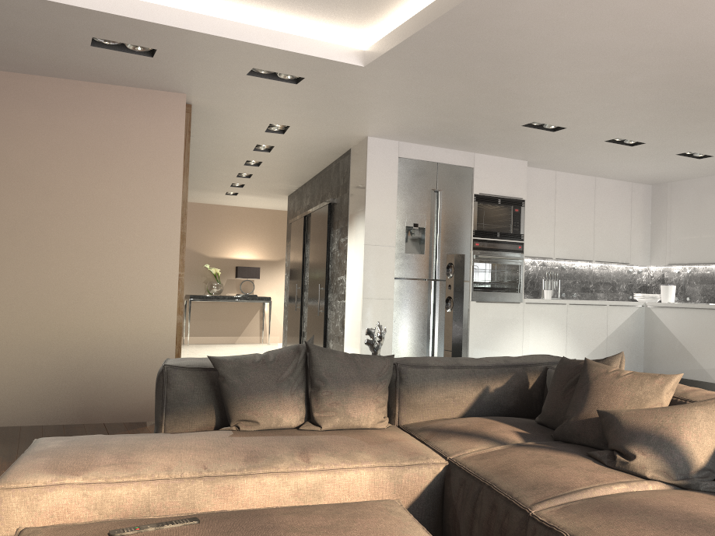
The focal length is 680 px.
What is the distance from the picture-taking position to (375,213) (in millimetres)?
6559

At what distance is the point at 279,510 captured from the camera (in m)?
1.94

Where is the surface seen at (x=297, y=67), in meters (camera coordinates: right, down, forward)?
(-0.39, -1.33, 4.62)

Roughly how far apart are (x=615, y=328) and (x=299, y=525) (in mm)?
6820

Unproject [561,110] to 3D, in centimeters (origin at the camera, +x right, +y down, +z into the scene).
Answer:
(160, -124, 524)

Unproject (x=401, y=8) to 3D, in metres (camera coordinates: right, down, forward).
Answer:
(0.26, -1.52, 4.00)

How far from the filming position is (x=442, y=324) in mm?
6829

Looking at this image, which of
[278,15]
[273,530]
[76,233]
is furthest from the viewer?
[76,233]

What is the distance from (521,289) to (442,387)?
4.12m

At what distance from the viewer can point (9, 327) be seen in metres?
5.13

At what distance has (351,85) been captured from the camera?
495cm

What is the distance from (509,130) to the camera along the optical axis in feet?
19.6

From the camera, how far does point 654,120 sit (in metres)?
5.36

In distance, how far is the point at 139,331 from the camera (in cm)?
533

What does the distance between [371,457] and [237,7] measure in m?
2.85

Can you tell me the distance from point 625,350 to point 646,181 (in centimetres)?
212

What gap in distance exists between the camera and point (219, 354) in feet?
34.9

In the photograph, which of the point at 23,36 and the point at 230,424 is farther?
the point at 23,36

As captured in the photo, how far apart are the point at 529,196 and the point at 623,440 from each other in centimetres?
559

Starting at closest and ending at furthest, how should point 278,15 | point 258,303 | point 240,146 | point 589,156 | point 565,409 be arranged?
1. point 565,409
2. point 278,15
3. point 589,156
4. point 240,146
5. point 258,303

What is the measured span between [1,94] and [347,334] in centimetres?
356

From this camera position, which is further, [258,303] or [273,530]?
[258,303]

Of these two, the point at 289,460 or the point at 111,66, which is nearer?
the point at 289,460
